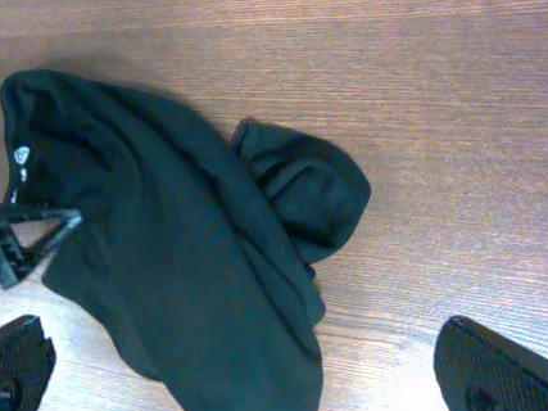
1. Side of the black fabric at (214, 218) with respect to the end effector: left or right?
left
2. Camera-to-black fabric range? I need it in centimetres. Just the number.
36.1
